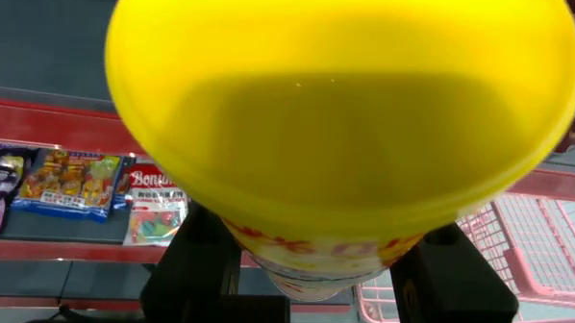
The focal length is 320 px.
1. Depth estimate for the spot at (85, 86), please.
roughly 27.2cm
2. Estimate depth: the spot at (20, 41).
roughly 28.3cm
3. Give me the depth of the spot at (4, 61).
roughly 26.8cm
4. Please determine how far apart the spot at (516, 262) and the spot at (127, 165) are.
roughly 74.3cm
5. Give the depth of the spot at (82, 25) relative to the camera.
roughly 31.1cm
6. camera to the spot at (127, 165) distance pls
roughly 64.1cm
7. I'm checking: the spot at (53, 69) further than 61cm from the camera? True or false?
false
